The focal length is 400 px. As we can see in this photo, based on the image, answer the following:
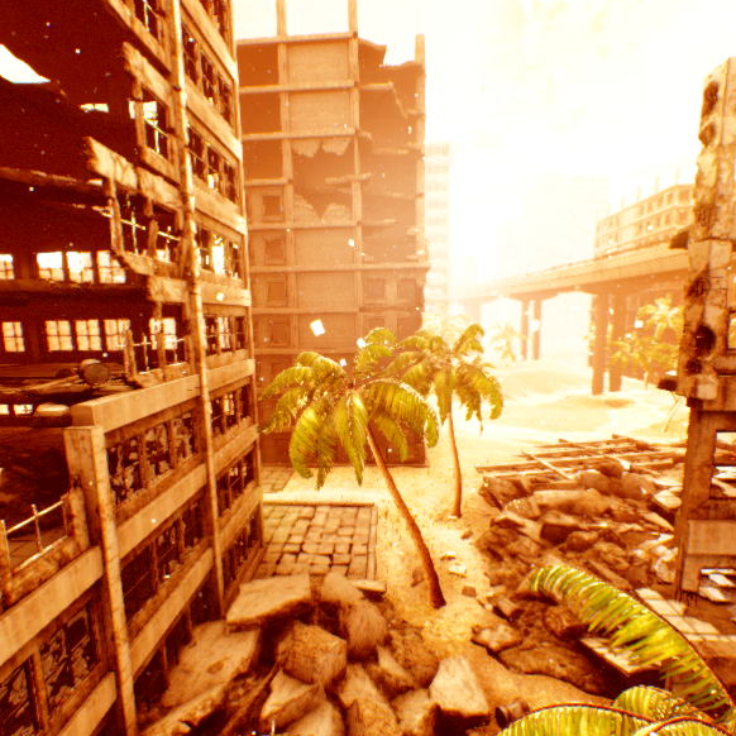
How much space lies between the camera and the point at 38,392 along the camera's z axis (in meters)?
8.97

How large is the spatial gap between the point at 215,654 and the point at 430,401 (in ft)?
169

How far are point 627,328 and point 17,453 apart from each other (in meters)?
87.2

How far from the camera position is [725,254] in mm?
7524

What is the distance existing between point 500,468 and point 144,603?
26.5m

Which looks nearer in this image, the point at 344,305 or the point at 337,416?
the point at 337,416

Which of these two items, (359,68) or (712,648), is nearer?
(712,648)

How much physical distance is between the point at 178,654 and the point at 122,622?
4.29m

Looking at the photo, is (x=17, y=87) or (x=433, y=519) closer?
(x=17, y=87)

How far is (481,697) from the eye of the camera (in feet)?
37.0

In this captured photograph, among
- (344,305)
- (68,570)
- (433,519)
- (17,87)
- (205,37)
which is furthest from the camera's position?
(344,305)

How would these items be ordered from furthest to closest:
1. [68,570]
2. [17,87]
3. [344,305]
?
1. [344,305]
2. [17,87]
3. [68,570]

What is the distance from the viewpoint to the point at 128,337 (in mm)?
9857

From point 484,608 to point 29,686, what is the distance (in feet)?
45.2

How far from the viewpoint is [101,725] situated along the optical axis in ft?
28.2

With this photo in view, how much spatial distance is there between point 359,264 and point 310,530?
18675 millimetres

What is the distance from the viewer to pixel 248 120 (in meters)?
33.0

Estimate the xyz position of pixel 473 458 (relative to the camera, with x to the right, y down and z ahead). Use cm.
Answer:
(884, 763, 3396)

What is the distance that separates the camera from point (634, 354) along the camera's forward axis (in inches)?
2144

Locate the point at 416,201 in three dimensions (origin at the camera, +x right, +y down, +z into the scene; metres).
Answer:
(4.04, -13.89, 34.24)

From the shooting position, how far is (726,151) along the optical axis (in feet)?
24.1

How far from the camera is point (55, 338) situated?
61244 millimetres

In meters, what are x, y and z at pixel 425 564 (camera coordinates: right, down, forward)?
(2.24, 7.74, 15.76)
